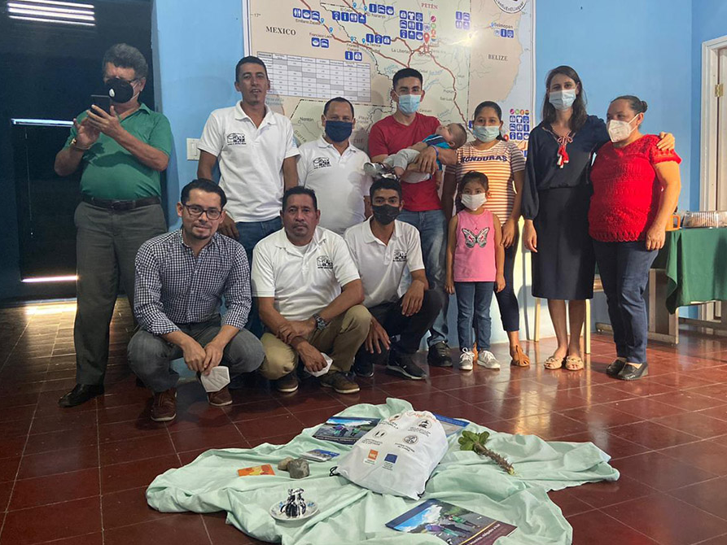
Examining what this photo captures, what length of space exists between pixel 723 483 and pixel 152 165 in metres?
2.69

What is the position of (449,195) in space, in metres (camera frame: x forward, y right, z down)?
(3.82, 0.53, -0.47)

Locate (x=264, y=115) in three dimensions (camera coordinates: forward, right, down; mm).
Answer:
(3415, -541, -859)

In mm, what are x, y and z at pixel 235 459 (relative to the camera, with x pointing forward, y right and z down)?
(2176, -444, 649)

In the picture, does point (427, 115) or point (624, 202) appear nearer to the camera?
point (624, 202)

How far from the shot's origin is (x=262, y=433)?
250 centimetres

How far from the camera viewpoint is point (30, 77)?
774 cm

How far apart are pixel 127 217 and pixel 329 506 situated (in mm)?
1909

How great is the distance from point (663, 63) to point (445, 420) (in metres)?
3.77

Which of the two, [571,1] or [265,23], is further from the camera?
[571,1]

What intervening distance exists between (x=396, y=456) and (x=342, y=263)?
1452 millimetres

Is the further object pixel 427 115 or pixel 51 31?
pixel 51 31

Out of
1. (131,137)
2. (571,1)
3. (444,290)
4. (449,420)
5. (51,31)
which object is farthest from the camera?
(51,31)

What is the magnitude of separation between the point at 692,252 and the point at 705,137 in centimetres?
143

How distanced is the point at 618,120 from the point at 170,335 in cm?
240

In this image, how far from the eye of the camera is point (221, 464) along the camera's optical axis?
2.12 metres

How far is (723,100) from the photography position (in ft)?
15.8

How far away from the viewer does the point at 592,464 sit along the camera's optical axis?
6.62 feet

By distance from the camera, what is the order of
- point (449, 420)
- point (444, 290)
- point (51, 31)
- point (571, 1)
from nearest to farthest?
point (449, 420)
point (444, 290)
point (571, 1)
point (51, 31)

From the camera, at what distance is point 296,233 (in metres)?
3.07

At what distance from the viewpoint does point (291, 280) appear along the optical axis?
123 inches

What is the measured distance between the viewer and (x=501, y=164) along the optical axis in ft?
12.0

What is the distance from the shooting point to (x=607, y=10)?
4595 millimetres
